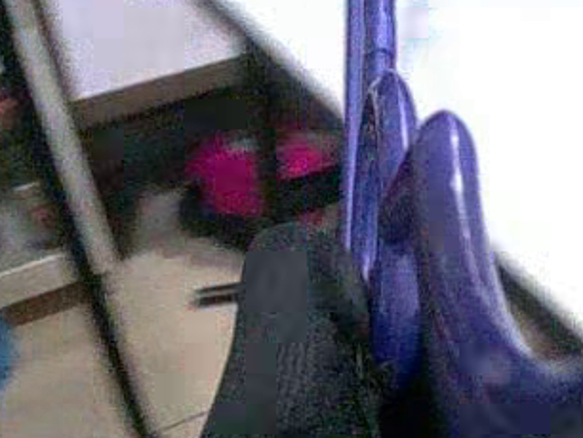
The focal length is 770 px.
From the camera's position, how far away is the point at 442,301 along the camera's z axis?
70mm

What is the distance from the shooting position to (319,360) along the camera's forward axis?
6.7 cm

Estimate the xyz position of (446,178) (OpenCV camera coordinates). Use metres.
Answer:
(0.015, -0.004, 0.076)

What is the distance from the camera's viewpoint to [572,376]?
0.07m

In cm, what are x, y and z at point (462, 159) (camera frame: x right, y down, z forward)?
(1.7, -0.6, 7.7)

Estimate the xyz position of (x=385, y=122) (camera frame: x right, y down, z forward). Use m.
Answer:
(0.013, -0.013, 0.105)

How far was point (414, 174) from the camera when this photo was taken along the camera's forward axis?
80 millimetres

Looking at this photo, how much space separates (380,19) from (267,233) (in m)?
0.07

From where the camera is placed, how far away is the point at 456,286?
7.0 centimetres

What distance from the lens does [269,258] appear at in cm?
7.9

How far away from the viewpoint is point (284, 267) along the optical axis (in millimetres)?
76

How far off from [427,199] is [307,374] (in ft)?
0.07

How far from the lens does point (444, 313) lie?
0.07 meters

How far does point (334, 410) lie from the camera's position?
0.209ft
